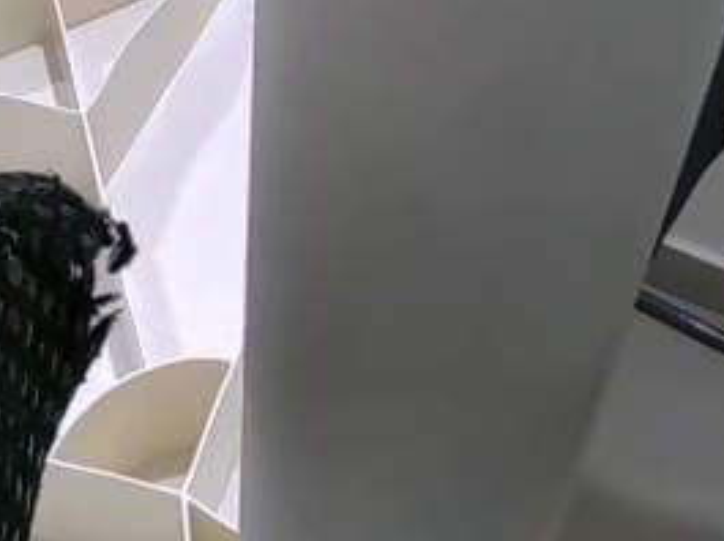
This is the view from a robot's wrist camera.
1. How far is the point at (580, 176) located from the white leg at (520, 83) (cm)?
approximately 1.0 centimetres
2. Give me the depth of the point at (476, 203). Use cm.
approximately 8.5 centimetres
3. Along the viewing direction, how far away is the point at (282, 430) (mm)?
approximately 106 millimetres
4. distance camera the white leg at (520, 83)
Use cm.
approximately 7.9 centimetres
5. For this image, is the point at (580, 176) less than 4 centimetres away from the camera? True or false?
false
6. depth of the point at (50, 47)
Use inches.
approximately 13.4 inches
